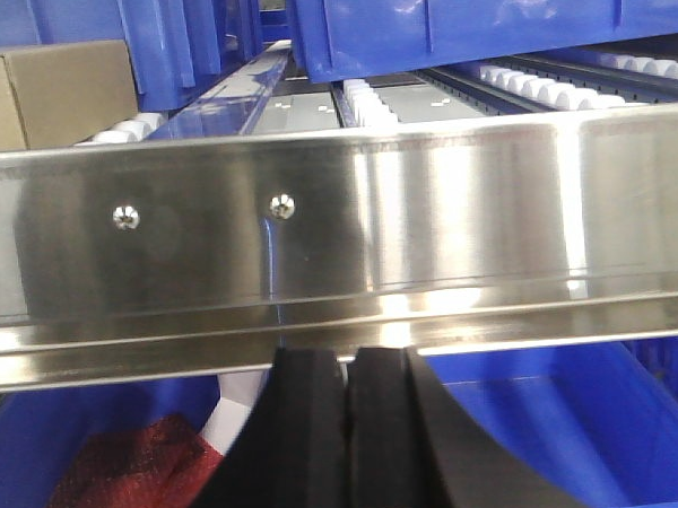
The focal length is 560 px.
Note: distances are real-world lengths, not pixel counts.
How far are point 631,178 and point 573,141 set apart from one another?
0.090 ft

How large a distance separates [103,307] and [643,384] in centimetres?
67.9

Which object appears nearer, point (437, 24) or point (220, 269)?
point (220, 269)

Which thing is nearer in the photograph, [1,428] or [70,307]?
[70,307]

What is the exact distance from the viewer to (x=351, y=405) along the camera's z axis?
9.4 cm

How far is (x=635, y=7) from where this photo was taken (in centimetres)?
54.6

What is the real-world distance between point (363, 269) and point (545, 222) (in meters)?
0.071

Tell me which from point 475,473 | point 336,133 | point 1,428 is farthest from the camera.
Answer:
point 1,428

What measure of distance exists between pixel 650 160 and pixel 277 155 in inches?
5.35

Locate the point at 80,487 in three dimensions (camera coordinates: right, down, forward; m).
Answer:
(-0.330, 0.298, 0.733)

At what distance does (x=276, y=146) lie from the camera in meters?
0.197

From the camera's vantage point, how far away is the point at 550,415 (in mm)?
837

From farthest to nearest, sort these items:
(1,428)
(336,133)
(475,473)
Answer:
1. (1,428)
2. (336,133)
3. (475,473)

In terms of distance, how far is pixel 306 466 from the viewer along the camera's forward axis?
78 mm

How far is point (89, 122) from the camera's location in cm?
33.9

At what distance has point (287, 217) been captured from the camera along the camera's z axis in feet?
0.676

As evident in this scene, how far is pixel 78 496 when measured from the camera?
2.359 ft

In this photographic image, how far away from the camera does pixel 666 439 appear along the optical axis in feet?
2.163

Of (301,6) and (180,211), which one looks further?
(301,6)

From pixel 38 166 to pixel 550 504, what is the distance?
19.1cm

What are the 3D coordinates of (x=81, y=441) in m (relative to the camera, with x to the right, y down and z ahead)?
(-0.368, 0.270, 0.820)

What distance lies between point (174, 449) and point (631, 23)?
0.764 metres

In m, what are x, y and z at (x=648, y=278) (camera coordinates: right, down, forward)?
(0.123, 0.010, 0.225)
